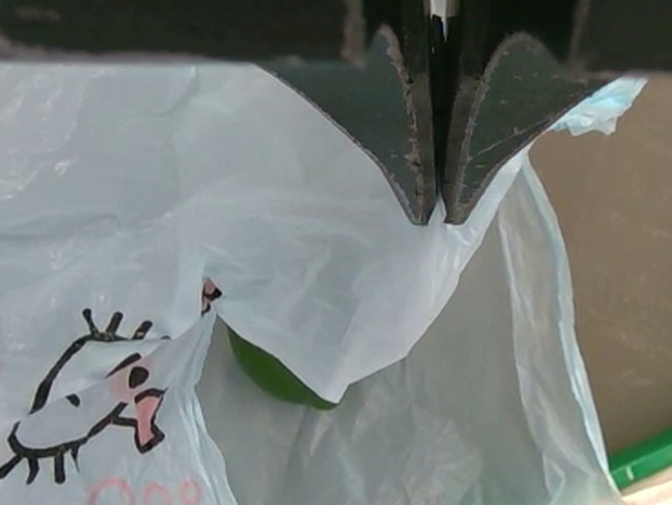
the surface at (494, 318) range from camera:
353 millimeters
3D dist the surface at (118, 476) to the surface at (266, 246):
81 millimeters
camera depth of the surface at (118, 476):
209 millimeters
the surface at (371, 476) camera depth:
367 millimeters
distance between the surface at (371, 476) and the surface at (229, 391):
90 millimeters
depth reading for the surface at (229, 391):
391 millimeters
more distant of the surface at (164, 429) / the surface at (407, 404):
The surface at (407, 404)
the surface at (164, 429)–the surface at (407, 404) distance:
195 millimeters
